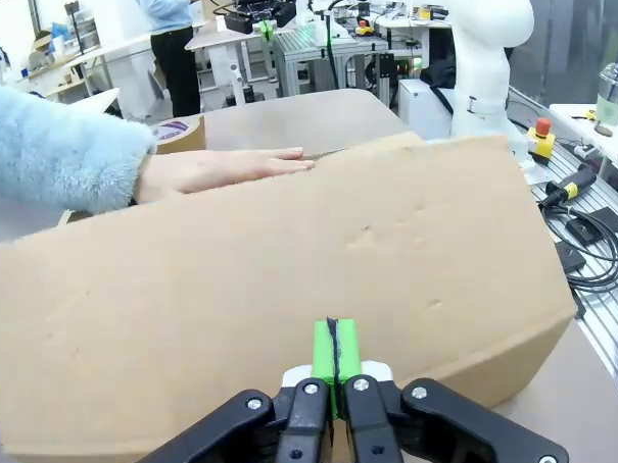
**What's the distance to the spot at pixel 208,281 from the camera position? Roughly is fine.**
168 mm

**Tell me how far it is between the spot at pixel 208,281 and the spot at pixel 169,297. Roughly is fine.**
21 mm

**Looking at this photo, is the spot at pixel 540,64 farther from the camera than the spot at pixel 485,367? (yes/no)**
yes

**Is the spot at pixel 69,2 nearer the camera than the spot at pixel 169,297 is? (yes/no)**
no

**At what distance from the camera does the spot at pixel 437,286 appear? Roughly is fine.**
173 mm

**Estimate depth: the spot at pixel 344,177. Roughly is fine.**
183 mm

